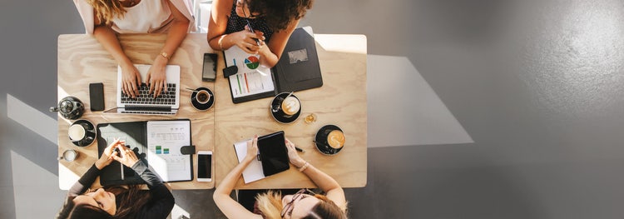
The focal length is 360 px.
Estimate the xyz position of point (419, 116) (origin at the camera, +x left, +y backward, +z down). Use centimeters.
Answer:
(-76, -251, 5)

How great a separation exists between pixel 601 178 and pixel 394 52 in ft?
5.75

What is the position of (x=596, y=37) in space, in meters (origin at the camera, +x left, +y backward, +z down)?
(-2.10, -2.62, -0.53)

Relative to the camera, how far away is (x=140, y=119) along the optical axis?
5.34 ft

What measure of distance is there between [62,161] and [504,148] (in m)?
2.67

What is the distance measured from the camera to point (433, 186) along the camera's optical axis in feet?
8.13

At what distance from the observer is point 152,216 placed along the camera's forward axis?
1.58 metres

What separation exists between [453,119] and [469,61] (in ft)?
1.43

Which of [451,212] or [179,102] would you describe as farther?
[451,212]

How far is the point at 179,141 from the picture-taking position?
5.34ft

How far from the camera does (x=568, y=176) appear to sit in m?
2.55

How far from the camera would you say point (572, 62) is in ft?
8.61

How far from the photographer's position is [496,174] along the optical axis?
2.51 m

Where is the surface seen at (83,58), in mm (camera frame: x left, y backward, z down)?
(1048, -1630, -233)

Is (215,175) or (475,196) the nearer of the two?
(215,175)

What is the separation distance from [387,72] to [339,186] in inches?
43.7

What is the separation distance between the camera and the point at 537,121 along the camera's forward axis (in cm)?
258

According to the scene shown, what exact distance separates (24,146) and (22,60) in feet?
1.83

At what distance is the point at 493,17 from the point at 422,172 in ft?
4.12

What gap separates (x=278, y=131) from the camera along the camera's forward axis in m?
1.66

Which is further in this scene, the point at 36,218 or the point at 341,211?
the point at 36,218
